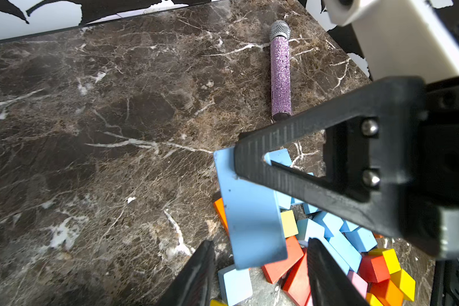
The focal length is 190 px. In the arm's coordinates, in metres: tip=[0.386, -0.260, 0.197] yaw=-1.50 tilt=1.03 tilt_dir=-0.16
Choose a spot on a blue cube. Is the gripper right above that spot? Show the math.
Blue cube: at (362, 239)
Going straight down, the gripper lands at: (255, 246)
Error right in the image ≈ 0.238 m
Error up in the image ≈ 0.016 m
Image right, in the arm's axes = (cos(yaw), sin(yaw)) = (cos(-1.50), sin(-1.50)) = (0.071, -0.997)
Image up, in the arm's axes = (-sin(yaw), cos(yaw)) = (0.997, 0.071)
Move = error right * image right + error up * image up = 0.238 * (0.071, -0.997) + 0.016 * (0.997, 0.071) = (0.033, -0.236) m
Target = tip + move = (0.386, -0.260) + (0.033, -0.236) = (0.419, -0.496) m
Length of the move = sqrt(0.033^2 + (-0.236)^2) = 0.238 m
Lined up (within 0.02 m)? 0.238 >= 0.02, so no
